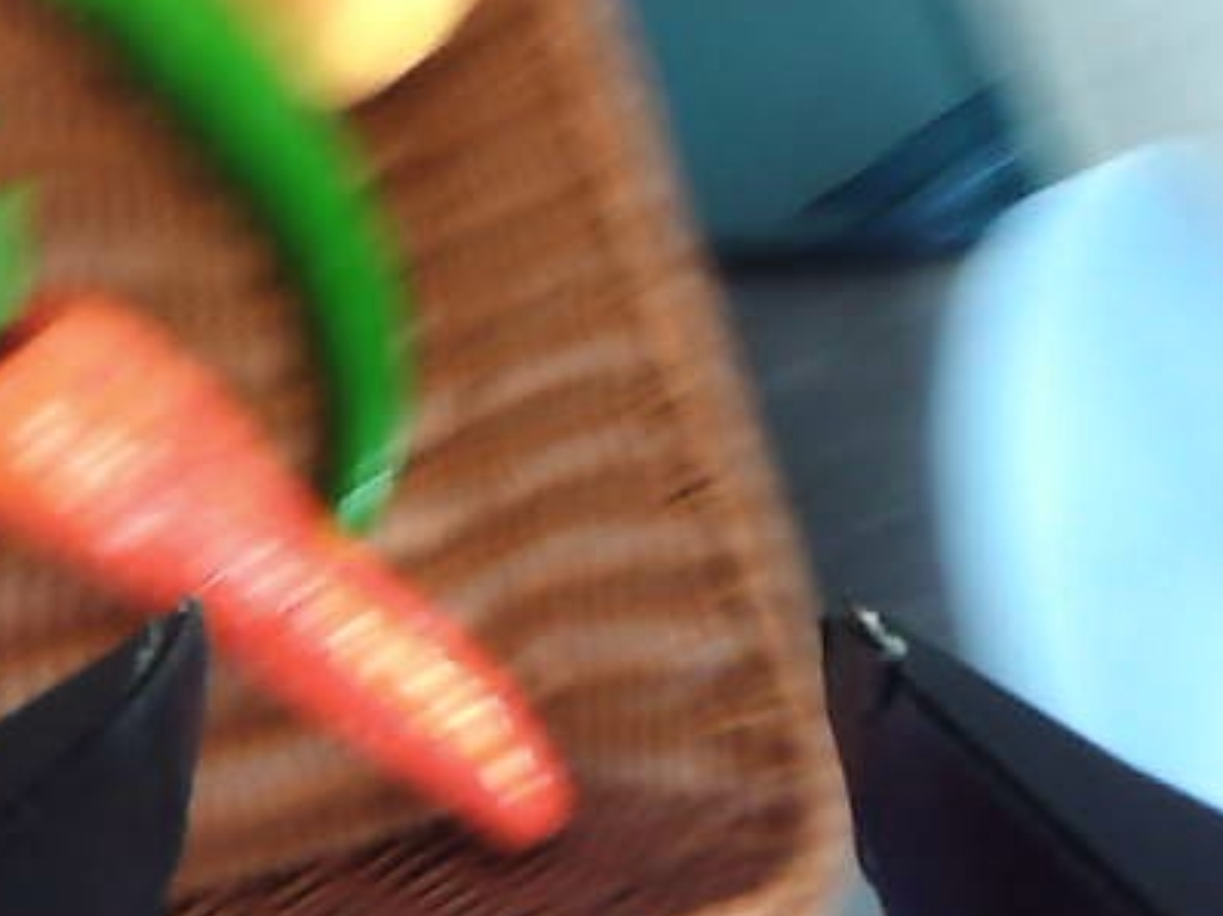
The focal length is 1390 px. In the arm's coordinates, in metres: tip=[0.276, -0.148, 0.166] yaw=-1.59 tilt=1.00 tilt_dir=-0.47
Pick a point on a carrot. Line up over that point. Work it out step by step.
Carrot: pixel (238, 567)
Spot straight below the gripper: (56, 862)
Gap right in the picture ≈ 0.017 m
Gap up in the picture ≈ 0.048 m
Picture right, in the arm's axes = (cos(yaw), sin(yaw)) = (cos(-1.59), sin(-1.59)) = (-0.019, -1.000)
Picture up, in the arm's axes = (-sin(yaw), cos(yaw)) = (1.000, -0.019)
Move = gap right * picture right + gap up * picture up = 0.017 * (-0.019, -1.000) + 0.048 * (1.000, -0.019) = (0.048, -0.018) m
New position = tip + move = (0.276, -0.148) + (0.048, -0.018) = (0.324, -0.166) m
Length of the move = sqrt(0.048^2 + (-0.018)^2) = 0.051 m
Already lined up (within 0.02 m)? 0.051 >= 0.02, so no
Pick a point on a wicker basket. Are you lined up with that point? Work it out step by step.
Wicker basket: pixel (622, 554)
Spot straight below the gripper: (56, 862)
Gap right in the picture ≈ 0.102 m
Gap up in the picture ≈ 0.067 m
Picture right, in the arm's axes = (cos(yaw), sin(yaw)) = (cos(-1.59), sin(-1.59)) = (-0.019, -1.000)
Picture up, in the arm's axes = (-sin(yaw), cos(yaw)) = (1.000, -0.019)
Move = gap right * picture right + gap up * picture up = 0.102 * (-0.019, -1.000) + 0.067 * (1.000, -0.019) = (0.065, -0.103) m
New position = tip + move = (0.276, -0.148) + (0.065, -0.103) = (0.341, -0.251) m
Length of the move = sqrt(0.065^2 + (-0.103)^2) = 0.122 m
Lined up (within 0.02 m)? 0.122 >= 0.02, so no
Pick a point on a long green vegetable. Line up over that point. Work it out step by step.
Long green vegetable: pixel (238, 124)
Spot straight below the gripper: (56, 862)
Gap right in the picture ≈ 0.004 m
Gap up in the picture ≈ 0.136 m
Picture right, in the arm's axes = (cos(yaw), sin(yaw)) = (cos(-1.59), sin(-1.59)) = (-0.019, -1.000)
Picture up, in the arm's axes = (-sin(yaw), cos(yaw)) = (1.000, -0.019)
Move = gap right * picture right + gap up * picture up = 0.004 * (-0.019, -1.000) + 0.136 * (1.000, -0.019) = (0.136, -0.007) m
New position = tip + move = (0.276, -0.148) + (0.136, -0.007) = (0.412, -0.155) m
Length of the move = sqrt(0.136^2 + (-0.007)^2) = 0.136 m
Already lined up (within 0.02 m)? 0.136 >= 0.02, so no
